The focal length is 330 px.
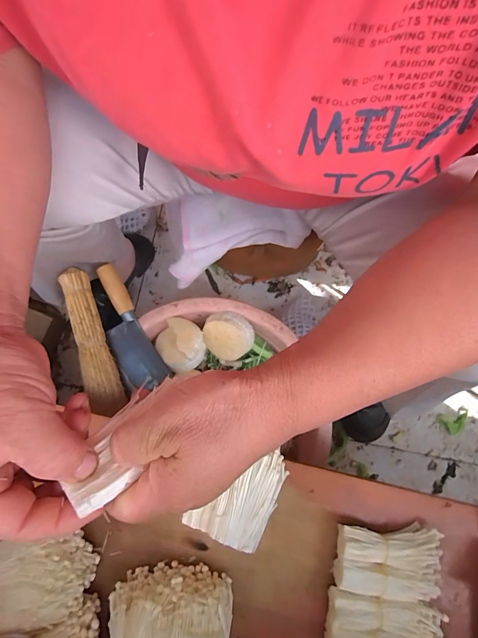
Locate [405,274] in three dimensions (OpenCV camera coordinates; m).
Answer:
(0.094, -0.025, 0.185)

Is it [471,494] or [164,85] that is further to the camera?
[471,494]

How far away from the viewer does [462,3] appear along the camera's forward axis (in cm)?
11.9

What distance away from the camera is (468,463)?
2.092ft

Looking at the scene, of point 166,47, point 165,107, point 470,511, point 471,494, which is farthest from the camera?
point 471,494

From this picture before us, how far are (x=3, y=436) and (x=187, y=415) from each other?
86mm

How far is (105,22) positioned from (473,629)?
2.009ft

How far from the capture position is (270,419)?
17.7 cm

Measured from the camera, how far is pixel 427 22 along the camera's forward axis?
126mm

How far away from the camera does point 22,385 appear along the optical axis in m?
0.16

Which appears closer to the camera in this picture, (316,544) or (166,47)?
(166,47)

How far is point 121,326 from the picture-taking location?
1.761 feet

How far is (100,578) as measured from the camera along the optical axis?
0.36 metres

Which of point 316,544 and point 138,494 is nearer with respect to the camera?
point 138,494

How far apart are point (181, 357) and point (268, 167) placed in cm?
38.8

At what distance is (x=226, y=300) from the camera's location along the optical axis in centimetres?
54.9

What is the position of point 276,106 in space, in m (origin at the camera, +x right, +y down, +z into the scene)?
(0.018, -0.103, 0.159)

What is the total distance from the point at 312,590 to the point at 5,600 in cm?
30.8

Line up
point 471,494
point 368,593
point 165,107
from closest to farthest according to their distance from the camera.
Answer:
point 165,107 < point 368,593 < point 471,494

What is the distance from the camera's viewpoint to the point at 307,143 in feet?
0.57

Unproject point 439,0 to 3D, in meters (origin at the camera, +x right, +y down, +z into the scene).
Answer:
(0.074, -0.118, 0.121)

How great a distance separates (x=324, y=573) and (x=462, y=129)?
0.43 meters

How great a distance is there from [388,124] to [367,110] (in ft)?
0.04
